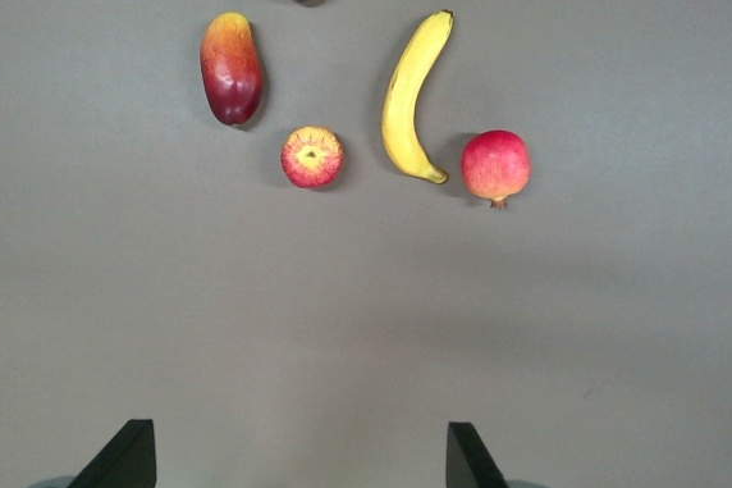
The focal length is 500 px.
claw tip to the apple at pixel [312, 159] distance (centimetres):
42.2
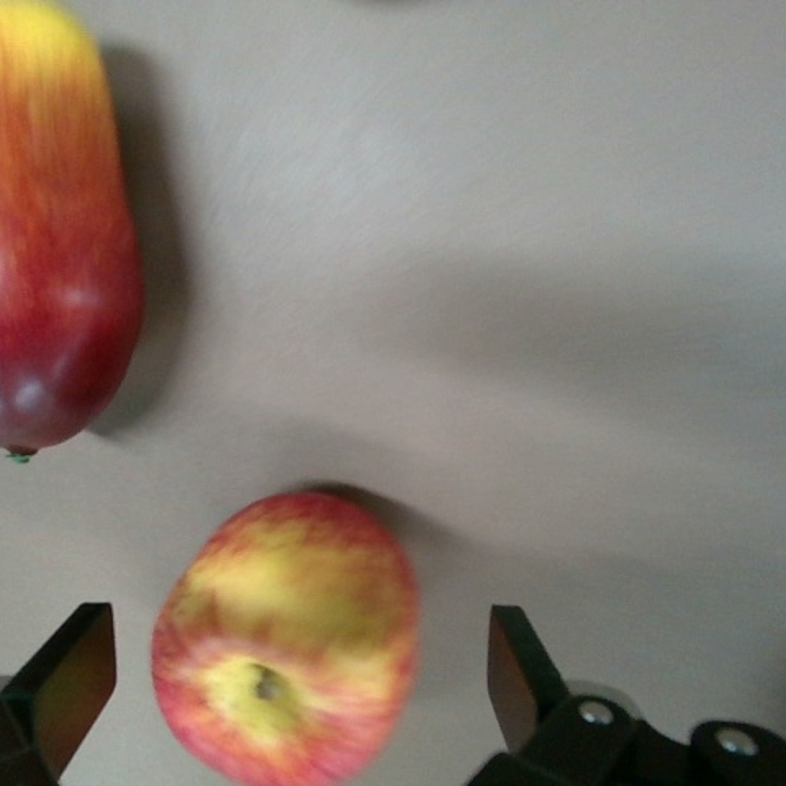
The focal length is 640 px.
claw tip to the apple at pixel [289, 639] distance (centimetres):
1.7
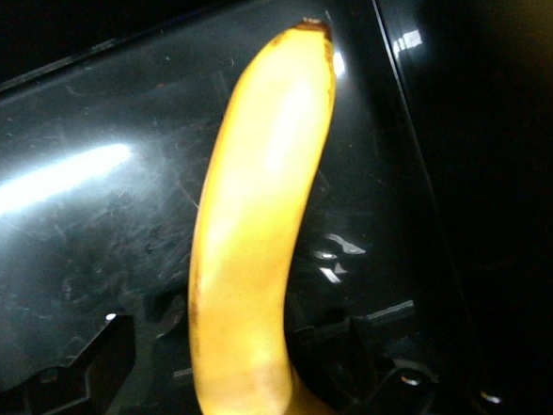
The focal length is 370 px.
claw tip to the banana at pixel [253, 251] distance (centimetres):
6.4
